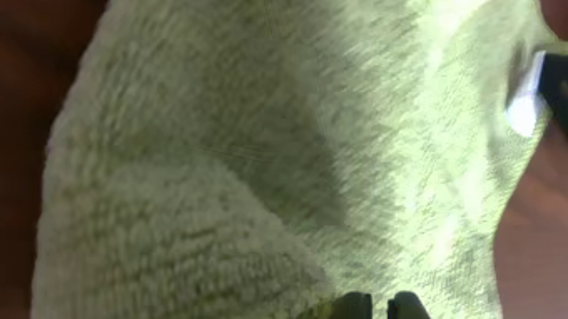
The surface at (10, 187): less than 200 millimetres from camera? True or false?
true
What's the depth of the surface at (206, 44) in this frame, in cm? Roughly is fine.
~12 centimetres
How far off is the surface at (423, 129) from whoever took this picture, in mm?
~166 millimetres
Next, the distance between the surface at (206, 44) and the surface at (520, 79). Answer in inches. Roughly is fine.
~6 inches
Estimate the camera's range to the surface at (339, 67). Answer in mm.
~137 millimetres
